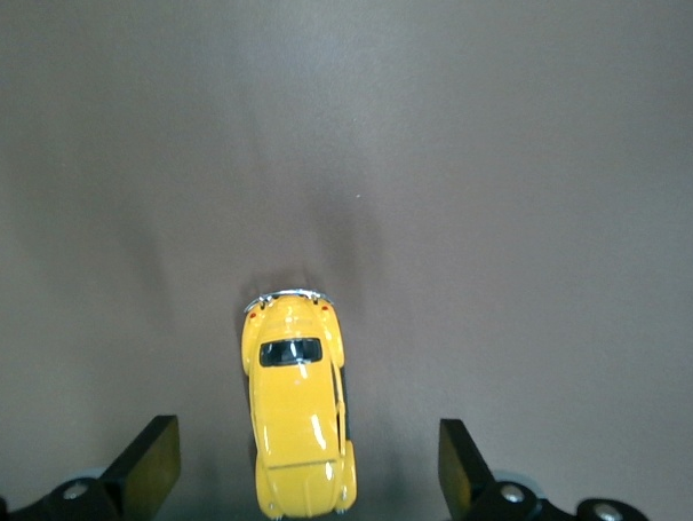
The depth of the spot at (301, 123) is 20.8 cm.
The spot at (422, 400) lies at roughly 22.3 cm from the camera.
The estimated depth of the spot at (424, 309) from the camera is 22.0 cm.
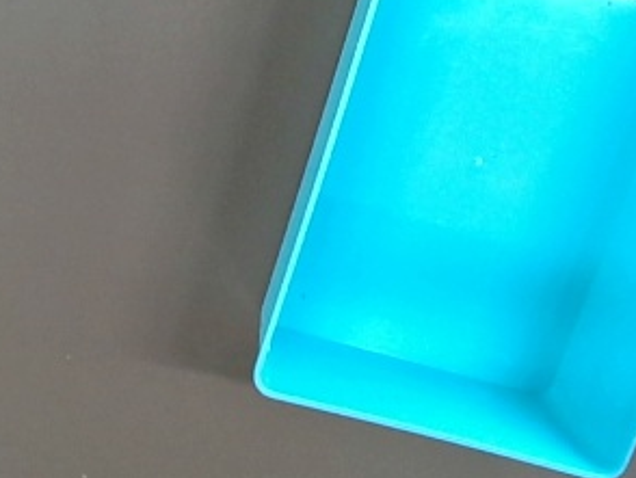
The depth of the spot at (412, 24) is 56.2 cm.
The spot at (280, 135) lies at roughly 56.9 cm from the camera.
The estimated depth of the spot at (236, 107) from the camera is 56.1 cm.
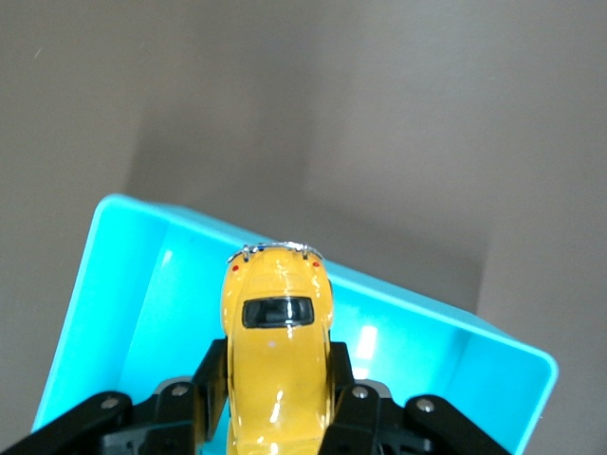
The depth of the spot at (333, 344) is 14.9 cm.
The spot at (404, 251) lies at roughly 33.0 cm from the camera.
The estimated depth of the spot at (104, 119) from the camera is 33.3 cm.
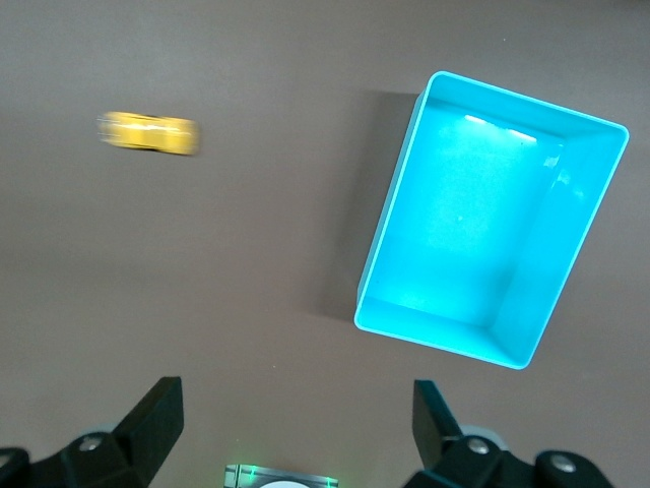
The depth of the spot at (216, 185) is 56.1 cm.
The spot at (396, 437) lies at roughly 65.4 cm from the camera.
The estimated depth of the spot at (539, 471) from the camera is 9.6 cm.
